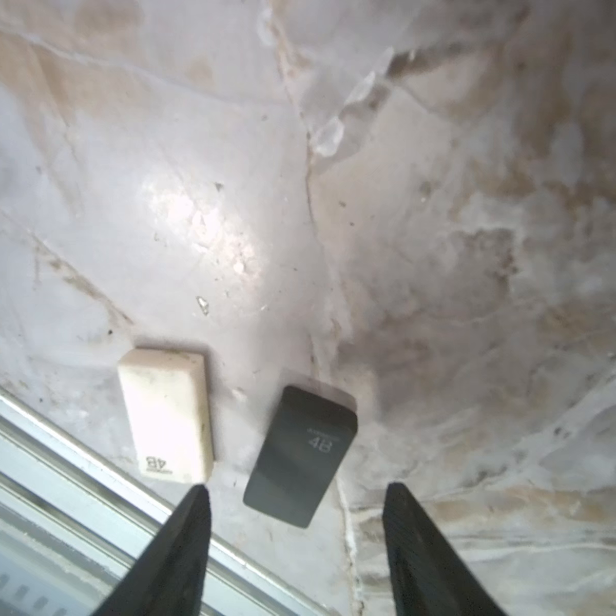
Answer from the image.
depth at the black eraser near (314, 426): 10.5 cm.
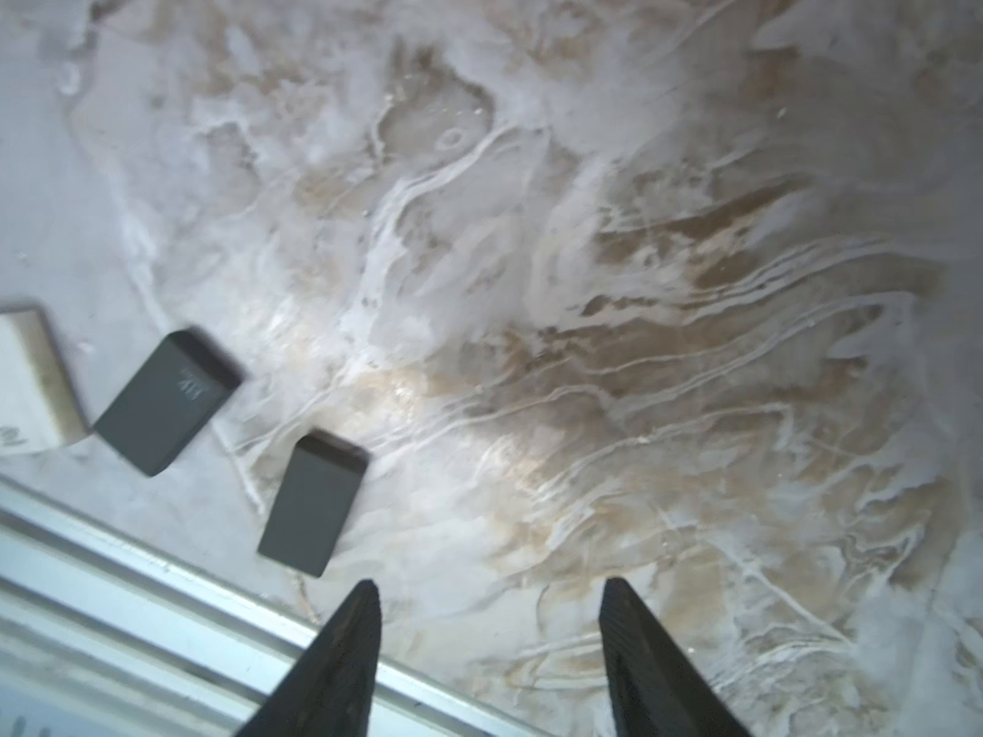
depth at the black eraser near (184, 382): 13.6 cm.
